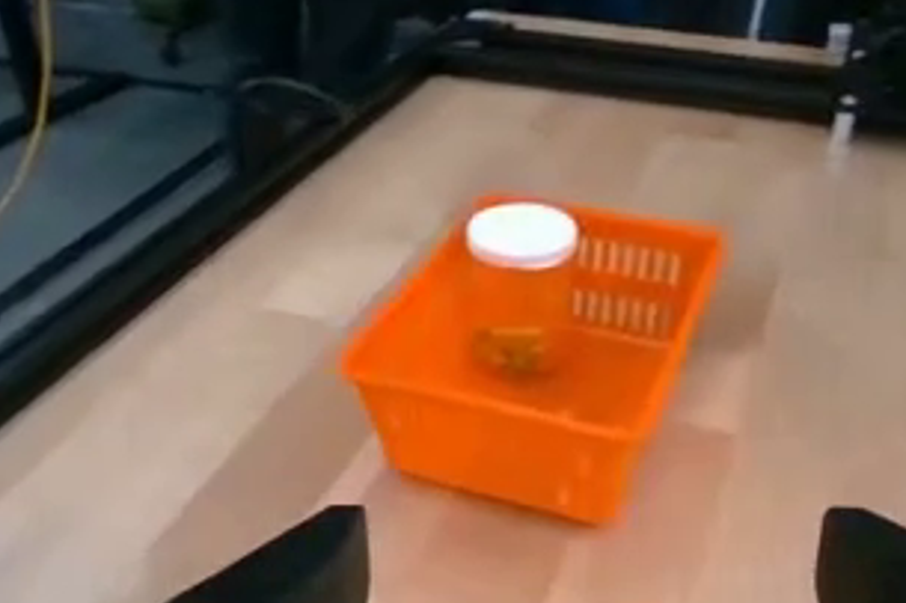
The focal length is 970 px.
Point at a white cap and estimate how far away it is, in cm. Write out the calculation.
Pixel: (521, 236)
Endpoints: (467, 236), (577, 236)
Size in the image = 577 - 467 = 110 px
Physical size ≈ 4.6 cm
Distance from the camera = focal length × physical size / size in the image = 970 × 4.6 / 110 = 40.6 cm
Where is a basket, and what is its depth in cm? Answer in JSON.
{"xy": [527, 444], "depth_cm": 33.1}
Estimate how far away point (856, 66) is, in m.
0.667
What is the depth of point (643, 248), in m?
0.427
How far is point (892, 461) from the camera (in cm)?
38.2
